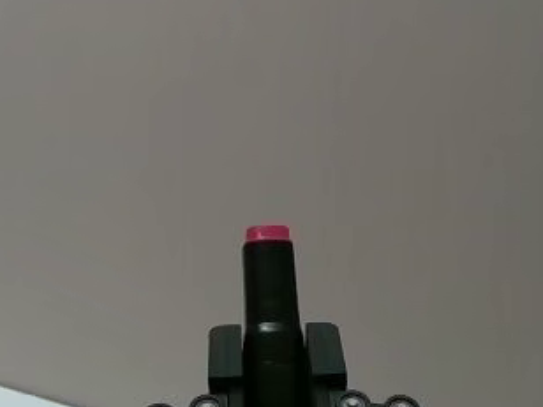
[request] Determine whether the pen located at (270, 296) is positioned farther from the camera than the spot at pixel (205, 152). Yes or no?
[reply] No
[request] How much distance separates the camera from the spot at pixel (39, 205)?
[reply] The spot at pixel (39, 205) sits about 47.3 cm away.
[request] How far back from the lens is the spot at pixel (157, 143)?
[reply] 43.1 cm from the camera.
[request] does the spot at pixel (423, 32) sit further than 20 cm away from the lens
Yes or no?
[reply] Yes
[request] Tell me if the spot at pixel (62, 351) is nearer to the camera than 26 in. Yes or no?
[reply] Yes
